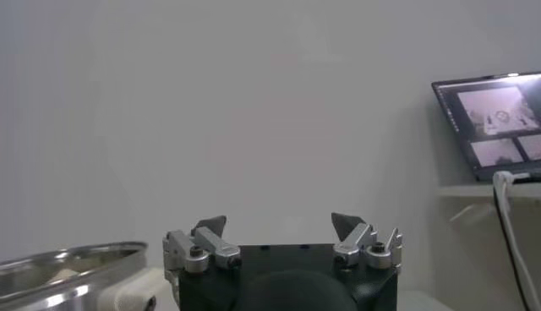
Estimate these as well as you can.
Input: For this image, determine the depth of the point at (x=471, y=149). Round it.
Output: Approx. 59 cm
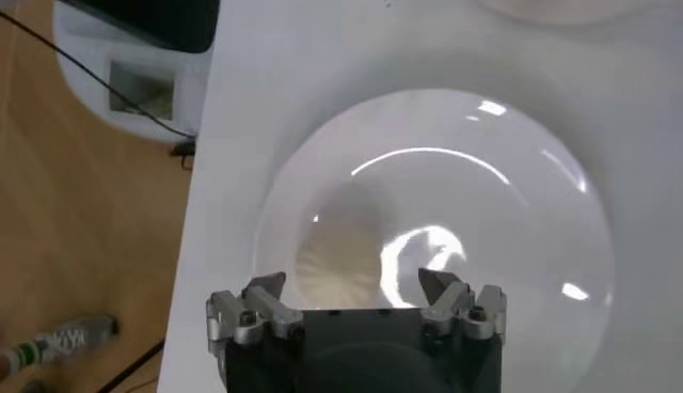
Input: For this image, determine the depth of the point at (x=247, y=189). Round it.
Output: Approx. 34 cm
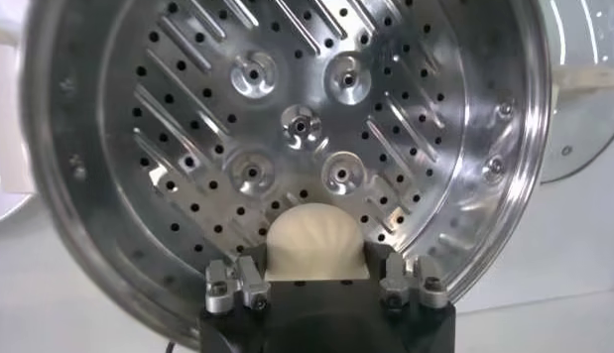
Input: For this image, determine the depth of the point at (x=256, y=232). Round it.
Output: Approx. 26 cm
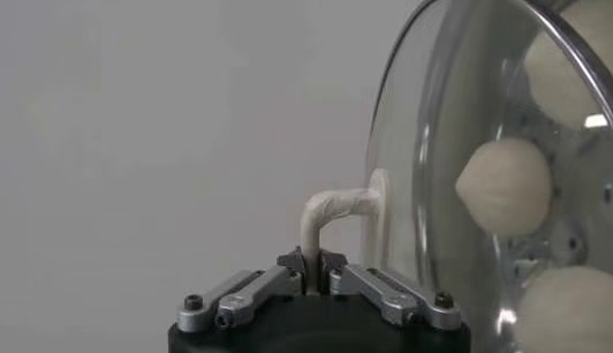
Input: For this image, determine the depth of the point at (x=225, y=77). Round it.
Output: Approx. 49 cm
